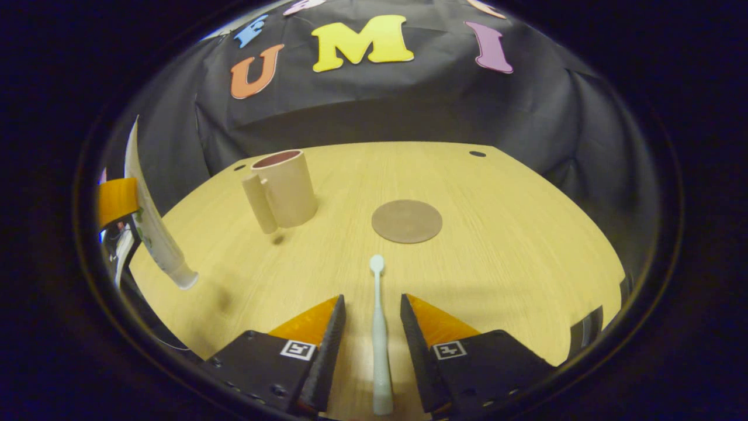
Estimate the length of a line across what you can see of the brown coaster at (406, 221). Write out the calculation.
Real size ≈ 9.2 cm
Edge pixels: (371, 221), (442, 221)
Size in the image = 442 − 371 = 71 px
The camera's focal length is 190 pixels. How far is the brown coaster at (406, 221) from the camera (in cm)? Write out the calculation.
Distance from the camera = focal length × real size ÷ size in the image = 190 × 9.2 ÷ 71 = 24.6 cm
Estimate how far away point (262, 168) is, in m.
0.188
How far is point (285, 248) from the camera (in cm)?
21.3
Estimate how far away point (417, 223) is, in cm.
23.2
